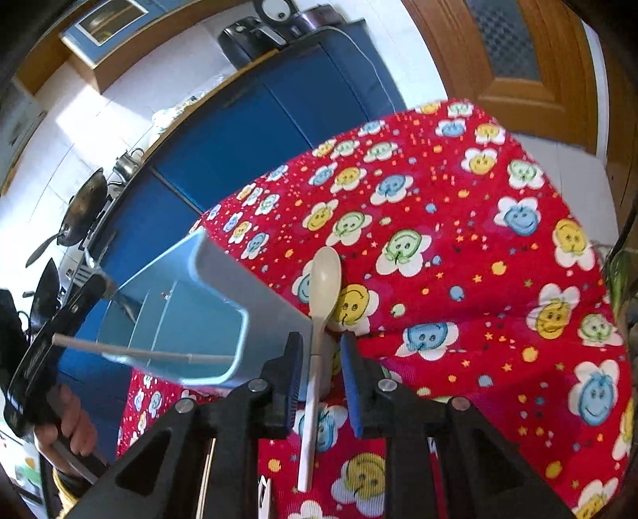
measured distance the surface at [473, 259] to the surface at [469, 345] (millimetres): 51
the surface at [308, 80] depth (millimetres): 730
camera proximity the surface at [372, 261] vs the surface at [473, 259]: surface at [473, 259]
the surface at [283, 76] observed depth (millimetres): 662
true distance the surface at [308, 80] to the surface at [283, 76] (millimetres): 118
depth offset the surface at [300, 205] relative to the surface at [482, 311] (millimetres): 146
